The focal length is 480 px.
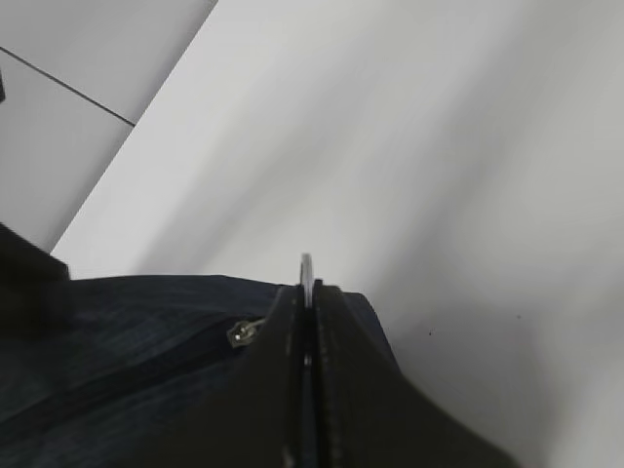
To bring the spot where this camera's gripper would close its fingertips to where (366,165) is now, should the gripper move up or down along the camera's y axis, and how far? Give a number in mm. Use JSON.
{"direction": "up", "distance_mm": 67}

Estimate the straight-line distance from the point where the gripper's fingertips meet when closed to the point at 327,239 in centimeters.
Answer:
25.9

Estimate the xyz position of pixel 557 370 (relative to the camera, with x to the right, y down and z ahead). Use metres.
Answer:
(0.119, 0.076, 0.237)

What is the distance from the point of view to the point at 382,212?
1.163 feet

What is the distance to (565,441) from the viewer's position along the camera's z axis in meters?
0.222

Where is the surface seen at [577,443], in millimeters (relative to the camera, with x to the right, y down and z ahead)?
(120, 103, 219)

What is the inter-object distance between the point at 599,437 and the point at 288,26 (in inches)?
20.30

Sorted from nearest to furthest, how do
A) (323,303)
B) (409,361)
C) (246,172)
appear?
1. (323,303)
2. (409,361)
3. (246,172)

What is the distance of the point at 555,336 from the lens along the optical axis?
0.802 ft

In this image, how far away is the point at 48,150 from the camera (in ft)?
2.428

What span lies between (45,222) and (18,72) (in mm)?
248

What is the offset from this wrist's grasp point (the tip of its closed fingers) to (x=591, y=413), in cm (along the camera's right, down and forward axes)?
(12.8, 6.5, 9.9)

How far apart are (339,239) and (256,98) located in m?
0.253

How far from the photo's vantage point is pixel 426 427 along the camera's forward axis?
63 millimetres

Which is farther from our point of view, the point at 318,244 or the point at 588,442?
the point at 318,244

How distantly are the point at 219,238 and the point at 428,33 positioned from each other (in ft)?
0.889

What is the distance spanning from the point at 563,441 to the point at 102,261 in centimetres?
57.2

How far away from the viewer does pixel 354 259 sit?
1.152 ft

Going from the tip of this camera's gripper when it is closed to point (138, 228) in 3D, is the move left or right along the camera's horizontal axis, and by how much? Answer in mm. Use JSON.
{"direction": "left", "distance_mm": 221}

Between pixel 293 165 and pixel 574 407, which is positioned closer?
pixel 574 407

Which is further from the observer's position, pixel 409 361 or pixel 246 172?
pixel 246 172

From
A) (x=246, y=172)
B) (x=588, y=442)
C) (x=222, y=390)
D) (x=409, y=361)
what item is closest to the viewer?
(x=222, y=390)

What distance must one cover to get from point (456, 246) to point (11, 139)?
67.9 centimetres

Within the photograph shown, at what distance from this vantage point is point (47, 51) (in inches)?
26.45

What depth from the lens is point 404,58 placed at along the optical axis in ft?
1.368

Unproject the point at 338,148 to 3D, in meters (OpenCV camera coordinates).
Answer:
(0.022, -0.059, 0.419)

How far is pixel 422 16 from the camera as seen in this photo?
1.402 ft
